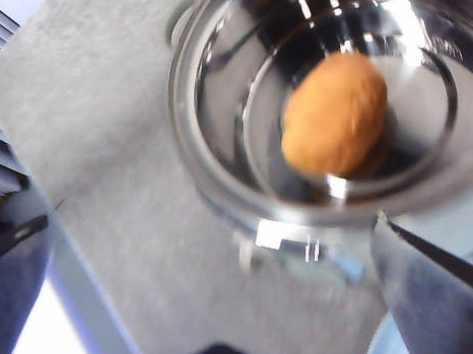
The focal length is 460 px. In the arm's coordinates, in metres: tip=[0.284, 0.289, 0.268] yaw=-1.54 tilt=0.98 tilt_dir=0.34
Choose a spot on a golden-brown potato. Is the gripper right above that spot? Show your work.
Golden-brown potato: pixel (334, 113)
Going straight down, the gripper lands at: (355, 342)
Gap right in the image ≈ 0.024 m (measured parallel to the ground, though from here the point appears left of the landing spot)
Gap up in the image ≈ 0.122 m
Image right, in the arm's axes = (cos(yaw), sin(yaw)) = (cos(-1.54), sin(-1.54)) = (0.031, -1.000)
Image up, in the arm's axes = (-sin(yaw), cos(yaw)) = (1.000, 0.031)
Move = gap right * image right + gap up * image up = 0.024 * (0.031, -1.000) + 0.122 * (1.000, 0.031) = (0.123, -0.020) m
New position = tip + move = (0.284, 0.289) + (0.123, -0.020) = (0.407, 0.269) m
Distance to move = sqrt(0.123^2 + (-0.020)^2) = 0.125 m
Lined up (within 0.02 m)? 0.125 >= 0.02, so no
